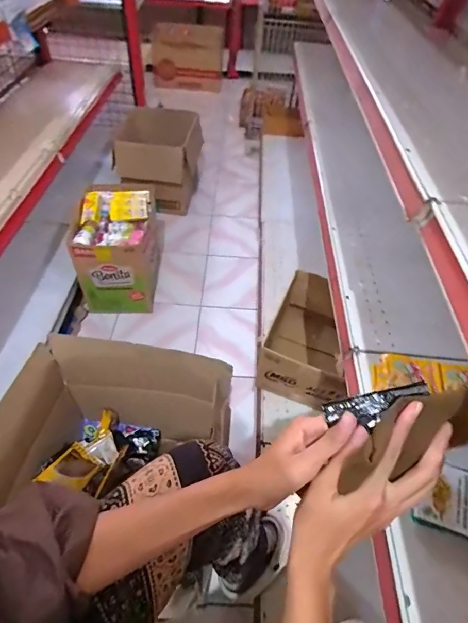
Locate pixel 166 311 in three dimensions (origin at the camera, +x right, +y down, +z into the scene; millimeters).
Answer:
(-243, 1, 1357)

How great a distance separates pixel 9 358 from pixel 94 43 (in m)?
1.505

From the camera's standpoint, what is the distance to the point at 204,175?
2.114m

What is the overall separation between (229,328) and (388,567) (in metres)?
0.955

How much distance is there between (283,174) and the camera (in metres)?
1.618

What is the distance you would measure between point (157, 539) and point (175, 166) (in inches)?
58.63

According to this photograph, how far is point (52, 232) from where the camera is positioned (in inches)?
56.61

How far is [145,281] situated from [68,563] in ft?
3.283

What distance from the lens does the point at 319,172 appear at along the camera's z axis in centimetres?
98.9

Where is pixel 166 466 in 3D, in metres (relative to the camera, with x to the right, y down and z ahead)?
(-0.072, 0.166, 0.405)

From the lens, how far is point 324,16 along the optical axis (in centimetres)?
99.8

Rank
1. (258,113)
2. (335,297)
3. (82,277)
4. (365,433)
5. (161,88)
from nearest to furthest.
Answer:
(365,433) < (335,297) < (82,277) < (258,113) < (161,88)

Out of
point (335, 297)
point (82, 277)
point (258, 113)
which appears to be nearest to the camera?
point (335, 297)

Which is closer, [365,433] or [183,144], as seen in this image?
[365,433]

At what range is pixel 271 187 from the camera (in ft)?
5.301

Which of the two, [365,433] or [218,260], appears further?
[218,260]

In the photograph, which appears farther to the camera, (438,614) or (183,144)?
(183,144)

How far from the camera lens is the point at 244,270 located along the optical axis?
1.484 m

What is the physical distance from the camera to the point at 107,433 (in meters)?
0.902

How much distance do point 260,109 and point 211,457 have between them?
2165 mm

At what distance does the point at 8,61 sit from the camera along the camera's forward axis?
4.976ft

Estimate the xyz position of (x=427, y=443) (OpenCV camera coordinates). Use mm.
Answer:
(169, 115, 330)

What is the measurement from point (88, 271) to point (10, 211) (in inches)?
10.50
